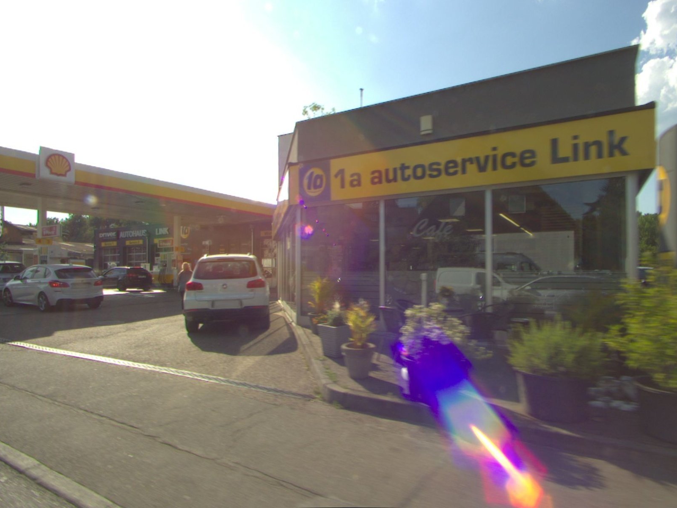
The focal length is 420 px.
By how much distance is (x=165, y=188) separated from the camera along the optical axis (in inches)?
810

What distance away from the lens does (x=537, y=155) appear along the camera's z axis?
6.25 metres

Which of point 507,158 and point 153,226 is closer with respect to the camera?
point 507,158

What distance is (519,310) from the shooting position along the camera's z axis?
6465 millimetres

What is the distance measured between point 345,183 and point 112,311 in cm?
990

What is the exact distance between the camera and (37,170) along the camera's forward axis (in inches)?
626

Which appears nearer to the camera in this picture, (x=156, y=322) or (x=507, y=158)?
(x=507, y=158)

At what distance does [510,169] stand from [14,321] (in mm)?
12613

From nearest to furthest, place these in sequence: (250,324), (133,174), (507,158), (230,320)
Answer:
(507,158), (230,320), (250,324), (133,174)

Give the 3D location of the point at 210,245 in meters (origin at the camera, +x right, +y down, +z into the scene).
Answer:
(-9.91, -0.62, 32.30)

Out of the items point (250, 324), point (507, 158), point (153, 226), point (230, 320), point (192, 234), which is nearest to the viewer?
point (507, 158)

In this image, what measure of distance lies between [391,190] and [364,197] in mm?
551

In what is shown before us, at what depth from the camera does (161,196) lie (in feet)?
66.9

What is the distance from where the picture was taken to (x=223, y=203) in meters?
23.8

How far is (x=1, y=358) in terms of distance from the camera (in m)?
6.60

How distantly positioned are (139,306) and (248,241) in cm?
1493

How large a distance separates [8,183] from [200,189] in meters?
7.99

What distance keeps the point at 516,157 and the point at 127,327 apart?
9.15 meters

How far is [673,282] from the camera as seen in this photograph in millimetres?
3814

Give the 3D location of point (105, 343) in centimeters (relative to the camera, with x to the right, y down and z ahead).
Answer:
(-443, 165, 797)

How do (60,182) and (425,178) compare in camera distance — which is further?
(60,182)

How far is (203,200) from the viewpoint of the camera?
22546mm

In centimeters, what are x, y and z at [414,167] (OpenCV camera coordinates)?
(132, -144, 723)
